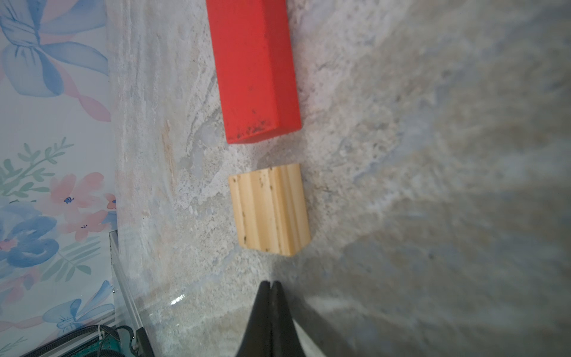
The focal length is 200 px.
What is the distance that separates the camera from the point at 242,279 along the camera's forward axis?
115 millimetres

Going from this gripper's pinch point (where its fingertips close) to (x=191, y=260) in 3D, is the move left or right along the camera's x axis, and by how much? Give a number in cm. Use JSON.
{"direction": "left", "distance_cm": 6.5}

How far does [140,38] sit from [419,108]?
215mm

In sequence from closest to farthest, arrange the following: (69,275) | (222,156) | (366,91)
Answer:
(366,91)
(222,156)
(69,275)

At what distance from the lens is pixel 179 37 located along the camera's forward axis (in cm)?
12.8

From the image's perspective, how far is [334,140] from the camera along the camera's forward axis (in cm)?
6.8

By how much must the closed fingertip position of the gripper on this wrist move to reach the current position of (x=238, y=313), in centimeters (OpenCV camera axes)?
(-2.2, 2.7, 2.8)

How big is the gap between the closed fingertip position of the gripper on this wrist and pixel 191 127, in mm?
104

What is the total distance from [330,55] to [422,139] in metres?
0.04

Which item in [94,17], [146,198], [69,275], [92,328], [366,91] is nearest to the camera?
[366,91]

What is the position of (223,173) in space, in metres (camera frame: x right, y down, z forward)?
(-0.028, -0.003, 0.114)

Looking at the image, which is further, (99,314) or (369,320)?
(99,314)

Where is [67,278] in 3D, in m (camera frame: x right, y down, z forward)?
(-0.427, 0.196, 0.417)

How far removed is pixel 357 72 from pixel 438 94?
22 millimetres

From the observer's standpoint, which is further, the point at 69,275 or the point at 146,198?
the point at 69,275

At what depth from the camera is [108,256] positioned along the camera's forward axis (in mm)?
455

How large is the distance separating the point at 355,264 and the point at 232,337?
108mm

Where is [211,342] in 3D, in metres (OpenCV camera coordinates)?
(-0.047, 0.118, 0.154)

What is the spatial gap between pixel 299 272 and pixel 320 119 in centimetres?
6.0

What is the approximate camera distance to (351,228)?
0.07m

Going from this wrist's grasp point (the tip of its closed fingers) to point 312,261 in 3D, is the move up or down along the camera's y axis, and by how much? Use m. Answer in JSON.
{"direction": "up", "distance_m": 0.019}

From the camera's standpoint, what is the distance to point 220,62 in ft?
0.26

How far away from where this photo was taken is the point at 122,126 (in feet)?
0.82

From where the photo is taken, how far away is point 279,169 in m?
0.07

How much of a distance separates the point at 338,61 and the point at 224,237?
0.10 metres

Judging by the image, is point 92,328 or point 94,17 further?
point 92,328

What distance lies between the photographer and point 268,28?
0.210 feet
